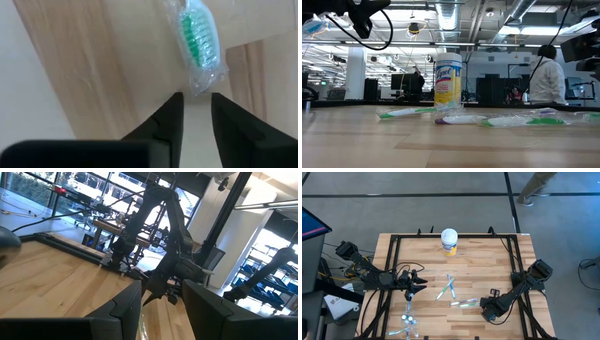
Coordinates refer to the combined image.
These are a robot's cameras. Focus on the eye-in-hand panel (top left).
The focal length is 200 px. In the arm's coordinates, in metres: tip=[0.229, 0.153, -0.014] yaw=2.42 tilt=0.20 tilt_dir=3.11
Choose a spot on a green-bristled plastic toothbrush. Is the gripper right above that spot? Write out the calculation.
Green-bristled plastic toothbrush: pixel (193, 29)
Spot straight below the gripper: (197, 100)
Offset right in the picture ≈ -0.005 m
Offset up in the picture ≈ 0.039 m
Picture right, in the arm's axes = (cos(yaw), sin(yaw)) = (cos(2.42), sin(2.42)) = (-0.751, 0.661)
Picture up, in the arm's axes = (-sin(yaw), cos(yaw)) = (-0.661, -0.751)
Move = offset right × picture right + offset up × picture up = -0.005 × (-0.751, 0.661) + 0.039 × (-0.661, -0.751) = (-0.022, -0.033) m
Goal = tip + move = (0.229, 0.153) + (-0.022, -0.033) = (0.207, 0.120) m
Length of the move = √((-0.022)² + (-0.033)²) = 0.040 m
Lined up (within 0.02 m)? 0.040 ≥ 0.02, so no
